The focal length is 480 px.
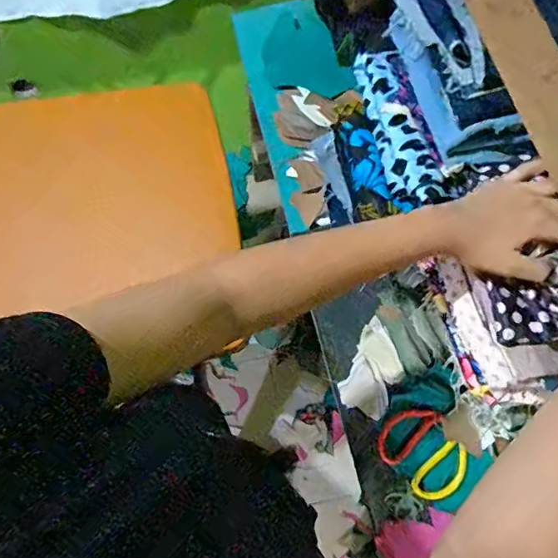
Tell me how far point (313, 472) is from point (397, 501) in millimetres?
658

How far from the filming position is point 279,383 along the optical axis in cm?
138.5

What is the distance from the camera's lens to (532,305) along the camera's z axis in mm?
428

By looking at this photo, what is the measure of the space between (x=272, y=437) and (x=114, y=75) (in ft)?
3.42

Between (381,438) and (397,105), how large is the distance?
47.1 cm

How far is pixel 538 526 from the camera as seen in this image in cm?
32.5

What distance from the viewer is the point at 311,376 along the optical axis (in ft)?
4.53

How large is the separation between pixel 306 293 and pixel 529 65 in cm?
24.7

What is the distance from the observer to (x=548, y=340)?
1.367 ft

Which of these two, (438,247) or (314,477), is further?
(314,477)

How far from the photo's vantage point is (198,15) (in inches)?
43.18

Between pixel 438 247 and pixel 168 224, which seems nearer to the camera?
pixel 438 247

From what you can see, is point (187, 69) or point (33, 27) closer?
point (33, 27)

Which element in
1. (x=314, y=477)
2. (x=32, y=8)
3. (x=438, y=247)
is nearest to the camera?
(x=438, y=247)

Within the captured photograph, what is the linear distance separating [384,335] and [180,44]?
862 millimetres

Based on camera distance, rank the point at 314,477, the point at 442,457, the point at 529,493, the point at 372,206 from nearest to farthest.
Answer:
the point at 529,493 → the point at 372,206 → the point at 442,457 → the point at 314,477

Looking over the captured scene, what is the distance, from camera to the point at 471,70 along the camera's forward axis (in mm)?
438

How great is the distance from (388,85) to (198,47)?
0.82m

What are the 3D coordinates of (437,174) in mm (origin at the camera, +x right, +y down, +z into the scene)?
(156, -103, 476)

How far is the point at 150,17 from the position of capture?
1.08m

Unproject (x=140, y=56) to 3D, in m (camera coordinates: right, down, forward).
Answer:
(-0.337, -0.540, 1.174)

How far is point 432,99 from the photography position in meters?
0.48

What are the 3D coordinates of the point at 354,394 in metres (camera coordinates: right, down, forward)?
(0.117, 0.178, 0.746)
